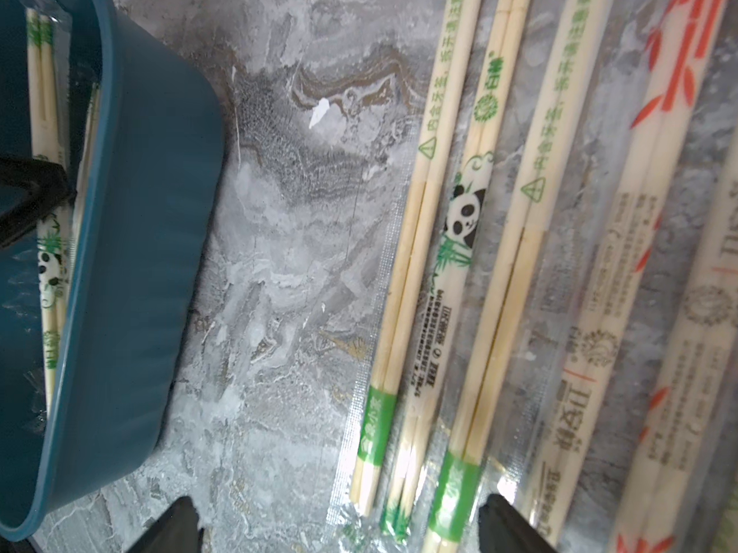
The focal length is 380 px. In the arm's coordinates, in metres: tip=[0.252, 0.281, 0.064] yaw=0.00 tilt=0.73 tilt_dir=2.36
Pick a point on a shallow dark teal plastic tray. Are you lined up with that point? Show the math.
Shallow dark teal plastic tray: at (167, 100)
Going straight down, the gripper lands at: (418, 457)
Error right in the image ≈ -0.093 m
Error up in the image ≈ 0.131 m
Image right, in the arm's axes = (cos(yaw), sin(yaw)) = (cos(0.00), sin(0.00)) = (1.000, 0.000)
Image up, in the arm's axes = (-sin(yaw), cos(yaw)) = (0.000, 1.000)
Move = error right × image right + error up × image up = -0.093 × (1.000, 0.000) + 0.131 × (0.000, 1.000) = (-0.093, 0.131) m
New position = tip + move = (0.252, 0.281) + (-0.093, 0.131) = (0.159, 0.412) m
Length of the move = √((-0.093)² + 0.131²) = 0.161 m
Lined up (within 0.02 m)? 0.161 ≥ 0.02, so no
